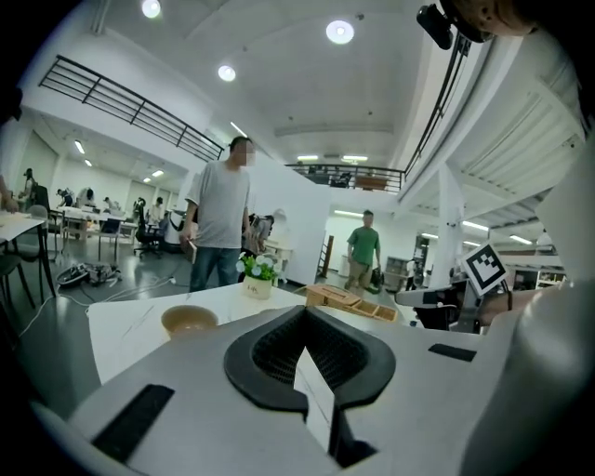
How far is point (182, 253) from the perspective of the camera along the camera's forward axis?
280.8 cm

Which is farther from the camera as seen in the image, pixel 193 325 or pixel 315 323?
pixel 193 325

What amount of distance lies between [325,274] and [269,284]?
353.9cm

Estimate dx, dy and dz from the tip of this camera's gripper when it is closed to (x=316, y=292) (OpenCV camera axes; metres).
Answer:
(0.042, 0.134, 0.349)

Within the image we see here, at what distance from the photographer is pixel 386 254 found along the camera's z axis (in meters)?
4.416

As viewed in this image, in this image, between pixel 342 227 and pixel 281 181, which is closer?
pixel 281 181

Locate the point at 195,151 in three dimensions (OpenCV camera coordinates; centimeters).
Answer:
(-316.3, -258.5, 320.7)

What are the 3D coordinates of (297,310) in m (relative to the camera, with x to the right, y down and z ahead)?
(-0.003, 0.053, 0.096)

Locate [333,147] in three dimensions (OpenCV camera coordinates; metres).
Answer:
(1.361, -3.918, 5.408)

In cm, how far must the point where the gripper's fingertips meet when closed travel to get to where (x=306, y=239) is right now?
273.5

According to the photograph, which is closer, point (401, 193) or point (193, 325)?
point (193, 325)

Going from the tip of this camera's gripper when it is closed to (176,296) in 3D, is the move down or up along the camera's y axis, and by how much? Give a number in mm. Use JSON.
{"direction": "down", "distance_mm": 130}

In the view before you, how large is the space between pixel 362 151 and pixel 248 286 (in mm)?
6544

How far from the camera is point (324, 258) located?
391.7 cm

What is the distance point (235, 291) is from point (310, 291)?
0.305 m

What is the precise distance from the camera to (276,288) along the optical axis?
0.678 m

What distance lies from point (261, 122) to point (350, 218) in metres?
5.115

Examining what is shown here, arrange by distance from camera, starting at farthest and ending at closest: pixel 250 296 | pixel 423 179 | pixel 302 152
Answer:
pixel 302 152
pixel 423 179
pixel 250 296

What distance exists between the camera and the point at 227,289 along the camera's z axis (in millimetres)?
512

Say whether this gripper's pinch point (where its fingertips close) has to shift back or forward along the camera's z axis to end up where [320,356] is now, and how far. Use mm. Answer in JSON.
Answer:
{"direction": "back", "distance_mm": 29}

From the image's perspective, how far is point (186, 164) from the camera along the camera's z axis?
9.942ft

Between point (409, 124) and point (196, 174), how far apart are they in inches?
246.13

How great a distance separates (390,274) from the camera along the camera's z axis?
4270 millimetres

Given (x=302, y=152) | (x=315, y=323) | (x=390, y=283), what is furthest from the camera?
(x=302, y=152)

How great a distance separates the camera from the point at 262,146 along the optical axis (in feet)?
16.629

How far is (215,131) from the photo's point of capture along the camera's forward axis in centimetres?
362.3

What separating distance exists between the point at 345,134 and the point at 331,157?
1.272 metres
